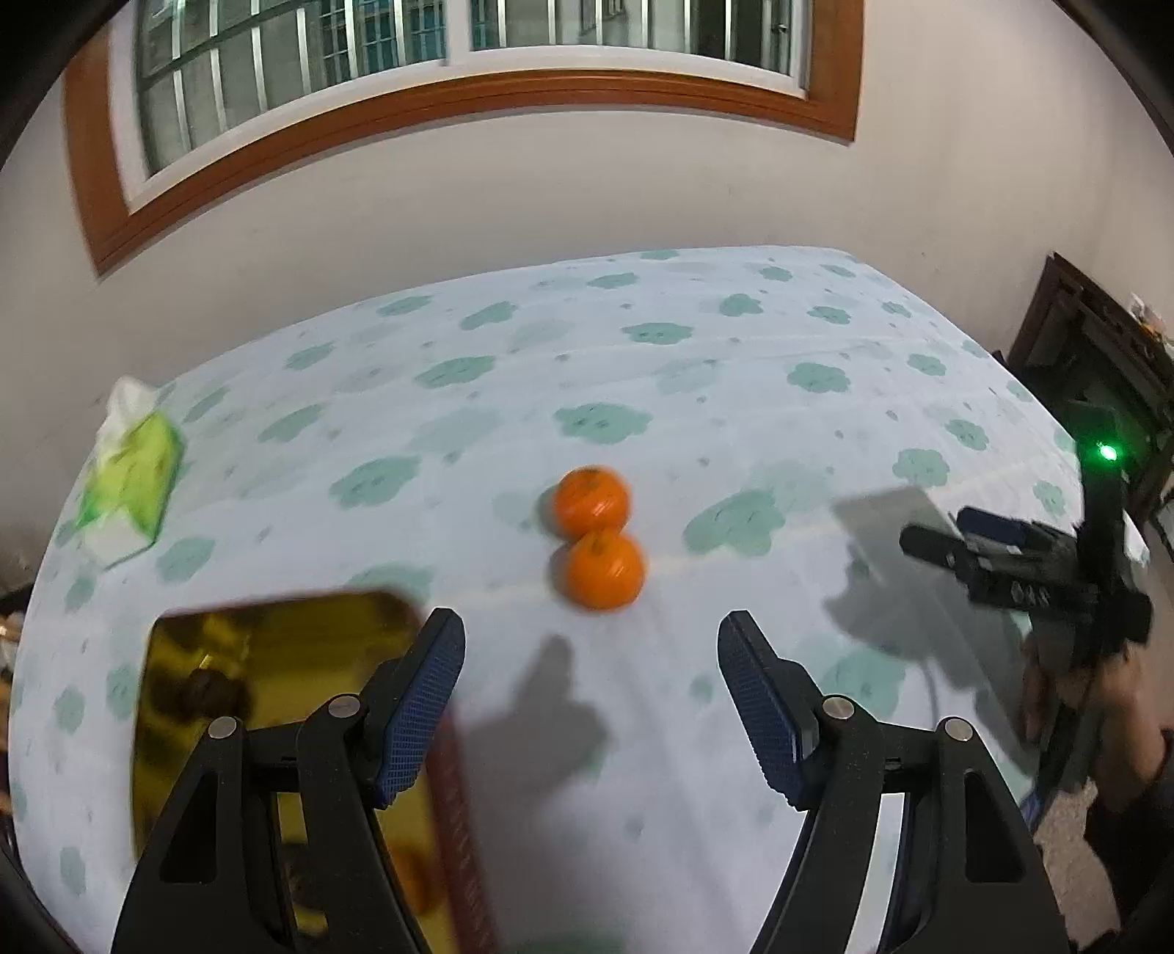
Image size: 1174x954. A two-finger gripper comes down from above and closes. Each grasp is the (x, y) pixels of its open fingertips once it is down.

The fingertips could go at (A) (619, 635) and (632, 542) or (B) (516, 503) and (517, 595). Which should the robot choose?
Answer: A

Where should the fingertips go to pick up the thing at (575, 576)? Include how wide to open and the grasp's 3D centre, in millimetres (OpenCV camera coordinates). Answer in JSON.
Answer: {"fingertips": [[546, 581], [663, 584]], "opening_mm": 59, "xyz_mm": [8, 43, 225]}

